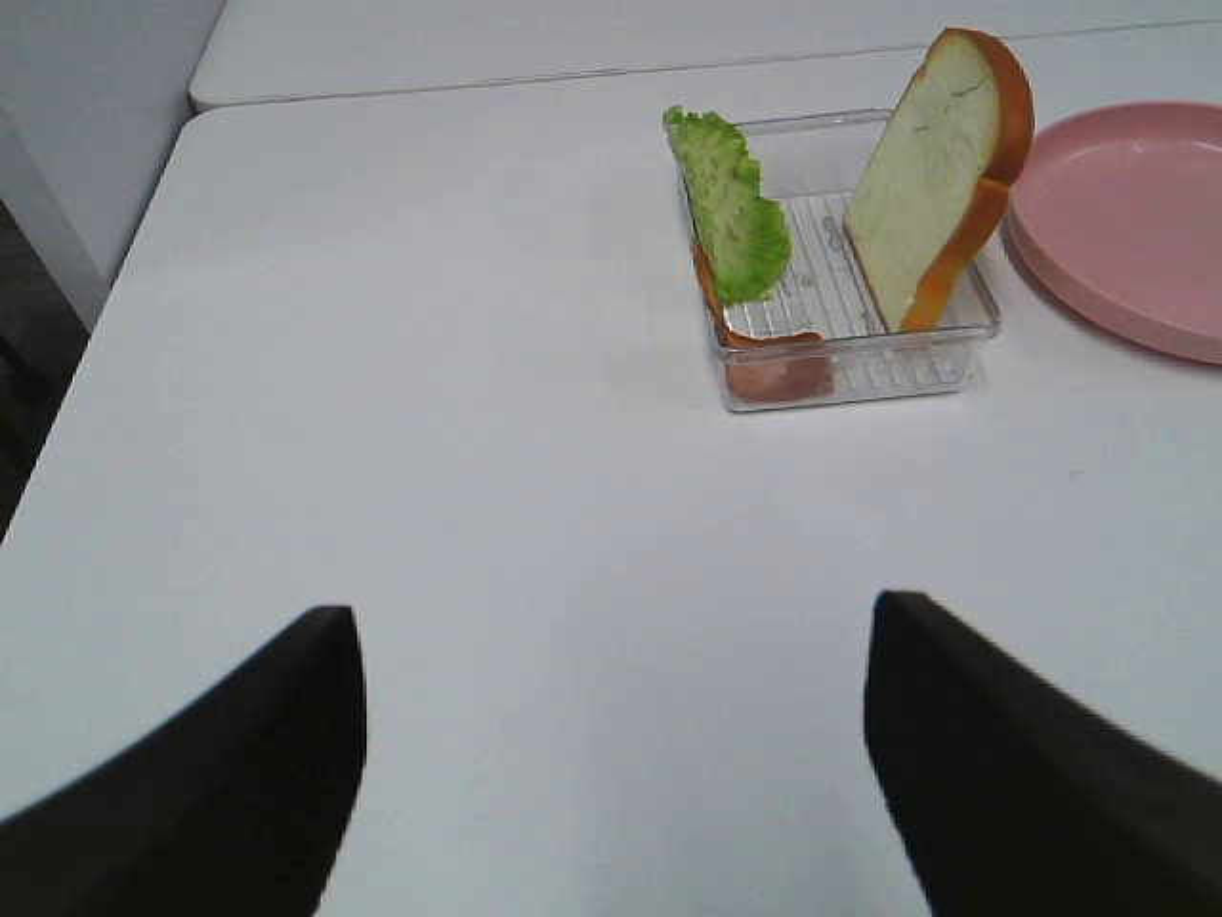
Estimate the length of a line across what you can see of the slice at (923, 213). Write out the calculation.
Real size: about 13.6 cm
Opposite edges: (878, 304), (1006, 47)
Size in the image = sqrt((1006 - 878)^2 + (304 - 47)^2) = 287 px
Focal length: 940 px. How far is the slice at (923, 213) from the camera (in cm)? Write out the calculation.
Distance from the camera = focal length * real size / size in the image = 940 * 13.6 / 287 = 44.5 cm
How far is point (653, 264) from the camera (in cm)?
55.5
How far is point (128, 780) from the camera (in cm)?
7.8
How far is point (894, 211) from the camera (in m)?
0.501
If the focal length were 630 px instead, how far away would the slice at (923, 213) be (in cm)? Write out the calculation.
Distance from the camera = focal length * real size / size in the image = 630 * 13.6 / 287 = 29.9 cm
